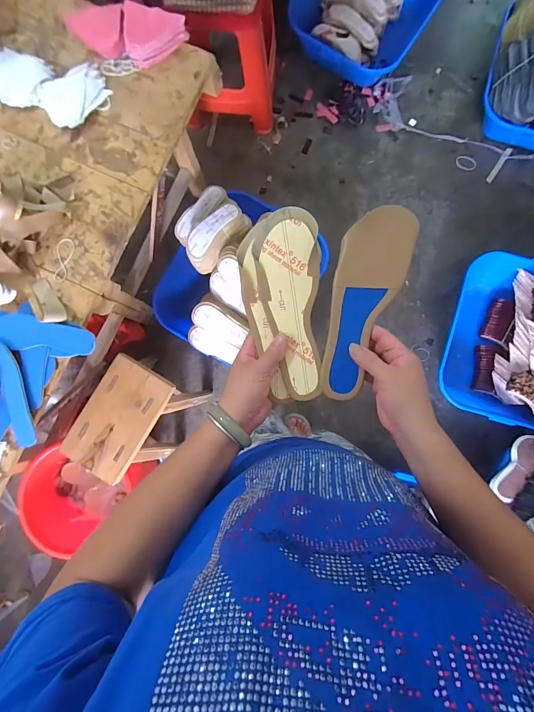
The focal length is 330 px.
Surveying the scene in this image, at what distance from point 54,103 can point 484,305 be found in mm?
1580

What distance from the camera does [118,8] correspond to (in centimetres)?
70.9

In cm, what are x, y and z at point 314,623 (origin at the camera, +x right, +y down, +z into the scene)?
(2.6, 14.3, 17.8)

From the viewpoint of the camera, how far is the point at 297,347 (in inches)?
16.33

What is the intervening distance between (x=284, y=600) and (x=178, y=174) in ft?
4.679

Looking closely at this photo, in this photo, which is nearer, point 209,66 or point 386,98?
point 209,66

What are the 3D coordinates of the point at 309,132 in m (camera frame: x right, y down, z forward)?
(0.194, -1.030, 1.486)

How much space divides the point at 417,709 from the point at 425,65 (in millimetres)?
2219

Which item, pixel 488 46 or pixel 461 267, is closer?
pixel 461 267

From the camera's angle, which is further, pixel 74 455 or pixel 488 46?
pixel 488 46

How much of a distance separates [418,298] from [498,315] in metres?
0.331

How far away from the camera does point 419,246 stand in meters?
1.398

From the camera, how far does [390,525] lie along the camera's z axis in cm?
25.2

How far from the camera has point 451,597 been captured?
0.182m

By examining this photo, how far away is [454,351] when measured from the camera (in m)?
1.424

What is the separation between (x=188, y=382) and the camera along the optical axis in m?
1.404

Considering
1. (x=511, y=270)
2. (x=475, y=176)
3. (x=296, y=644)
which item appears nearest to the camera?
(x=296, y=644)

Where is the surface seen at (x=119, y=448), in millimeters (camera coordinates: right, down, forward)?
(-425, 265, 956)

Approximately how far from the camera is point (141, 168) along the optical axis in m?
0.728

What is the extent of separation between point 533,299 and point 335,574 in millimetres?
1425

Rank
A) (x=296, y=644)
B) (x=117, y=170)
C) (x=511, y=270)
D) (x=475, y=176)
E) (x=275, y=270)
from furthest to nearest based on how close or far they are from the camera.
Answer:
1. (x=475, y=176)
2. (x=511, y=270)
3. (x=117, y=170)
4. (x=275, y=270)
5. (x=296, y=644)

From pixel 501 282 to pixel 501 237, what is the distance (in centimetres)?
24.5

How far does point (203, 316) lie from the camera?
1145 mm
